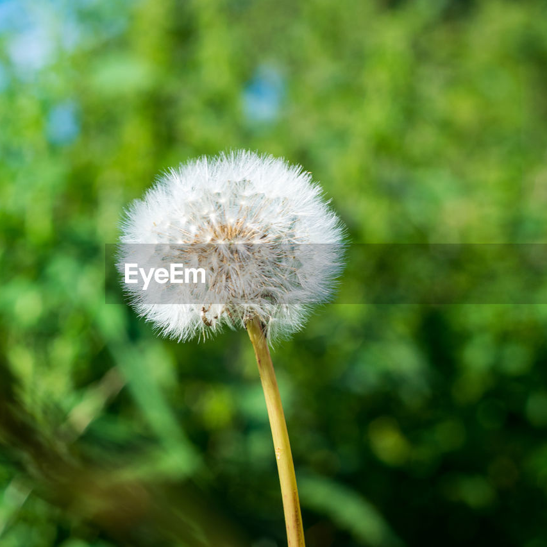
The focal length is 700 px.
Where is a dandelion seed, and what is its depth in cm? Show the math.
Location: (236, 245)
Endpoints: (120, 247), (341, 242)
Size in the image = sqrt((341 - 120)^2 + (247 - 242)^2) = 221 px
Physical size: about 4.5 cm
Distance = focal length * physical size / size in the image = 700 * 4.5 / 221 = 14.3 cm
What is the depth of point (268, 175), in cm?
14.6
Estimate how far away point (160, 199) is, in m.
0.146
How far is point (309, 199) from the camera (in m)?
0.142
